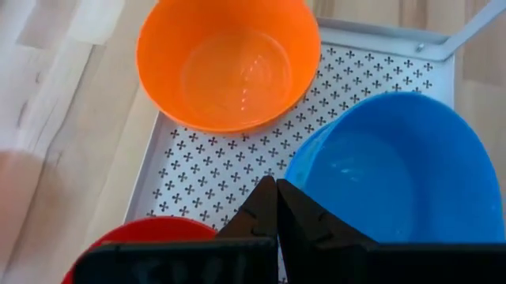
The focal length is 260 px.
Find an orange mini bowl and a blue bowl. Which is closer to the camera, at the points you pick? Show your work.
Orange mini bowl: pixel (229, 50), depth ≈ 21.2 cm
Blue bowl: pixel (392, 166), depth ≈ 16.4 cm
Comparison: 16.4 < 21.2
Closer: blue bowl
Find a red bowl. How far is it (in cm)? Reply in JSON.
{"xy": [155, 229], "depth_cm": 14.5}
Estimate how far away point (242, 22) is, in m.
0.21
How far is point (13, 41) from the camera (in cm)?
23.6
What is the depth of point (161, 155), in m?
0.20
